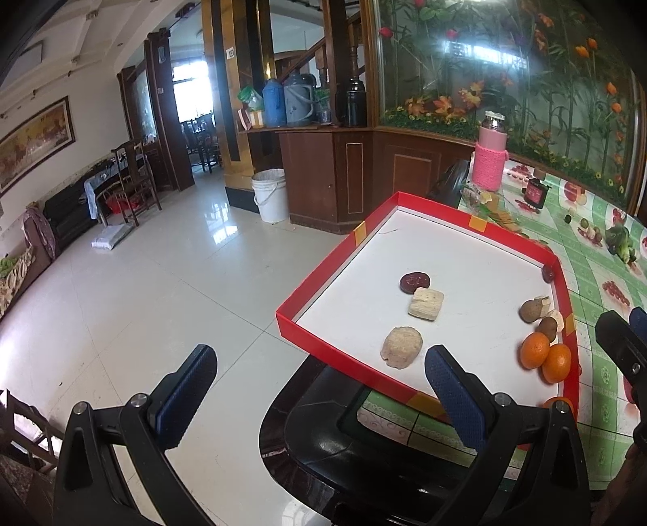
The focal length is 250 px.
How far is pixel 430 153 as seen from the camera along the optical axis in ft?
3.839

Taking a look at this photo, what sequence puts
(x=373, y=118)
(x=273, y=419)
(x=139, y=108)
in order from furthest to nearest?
1. (x=139, y=108)
2. (x=373, y=118)
3. (x=273, y=419)

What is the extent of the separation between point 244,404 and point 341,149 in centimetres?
140.6

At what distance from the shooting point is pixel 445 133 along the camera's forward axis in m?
1.093

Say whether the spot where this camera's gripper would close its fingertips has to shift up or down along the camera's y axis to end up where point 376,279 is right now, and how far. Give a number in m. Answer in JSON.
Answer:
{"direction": "up", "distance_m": 0.029}

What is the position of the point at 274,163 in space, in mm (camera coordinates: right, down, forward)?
(-398, -949, 1969)

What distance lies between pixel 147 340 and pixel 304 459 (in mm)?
1377

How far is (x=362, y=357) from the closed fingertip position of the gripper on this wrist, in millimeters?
63

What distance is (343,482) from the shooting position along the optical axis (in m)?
0.114

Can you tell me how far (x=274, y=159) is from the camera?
1954 millimetres

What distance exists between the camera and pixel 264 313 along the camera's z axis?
122.6 centimetres

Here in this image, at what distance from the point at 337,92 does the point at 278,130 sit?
17.51 inches

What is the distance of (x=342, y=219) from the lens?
1.648 meters

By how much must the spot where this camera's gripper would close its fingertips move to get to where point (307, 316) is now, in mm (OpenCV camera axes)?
(-11, 1, 77)

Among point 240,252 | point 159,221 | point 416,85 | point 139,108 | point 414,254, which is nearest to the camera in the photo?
point 414,254

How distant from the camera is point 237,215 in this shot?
211.0 cm

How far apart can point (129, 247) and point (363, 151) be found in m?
2.276

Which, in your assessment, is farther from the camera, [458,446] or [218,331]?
[218,331]

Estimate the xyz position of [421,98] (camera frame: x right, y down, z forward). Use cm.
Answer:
(56.3, -97.8, 105.9)

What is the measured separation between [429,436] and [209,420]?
38.16 inches

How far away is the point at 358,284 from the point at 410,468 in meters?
0.166

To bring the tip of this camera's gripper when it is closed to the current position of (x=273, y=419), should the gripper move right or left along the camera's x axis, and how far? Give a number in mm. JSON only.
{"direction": "left", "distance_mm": 38}

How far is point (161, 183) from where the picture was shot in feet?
9.990

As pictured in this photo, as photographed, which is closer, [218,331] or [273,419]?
[273,419]

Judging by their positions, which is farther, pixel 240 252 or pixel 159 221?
pixel 159 221

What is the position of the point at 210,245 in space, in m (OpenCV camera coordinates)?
(-0.841, -0.213, 1.759)

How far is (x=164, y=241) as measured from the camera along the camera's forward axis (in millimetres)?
1898
